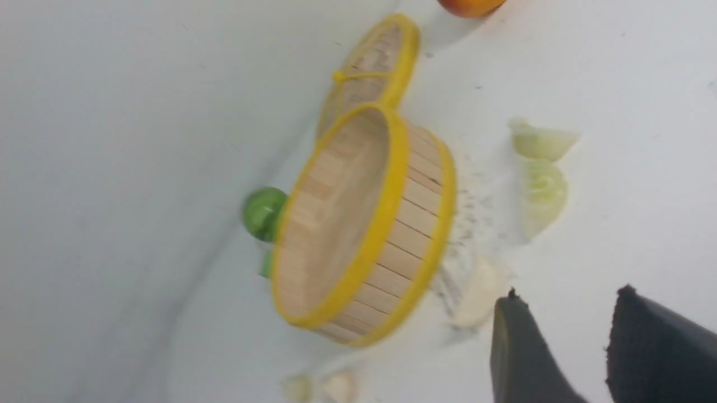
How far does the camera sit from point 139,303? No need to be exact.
115 cm

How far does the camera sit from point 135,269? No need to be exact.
108 cm

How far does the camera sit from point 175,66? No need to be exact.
79 cm

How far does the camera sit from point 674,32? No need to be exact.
30 cm

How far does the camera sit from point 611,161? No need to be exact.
30 cm

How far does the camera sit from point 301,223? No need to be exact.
58 cm

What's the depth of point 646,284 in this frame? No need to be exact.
26 cm

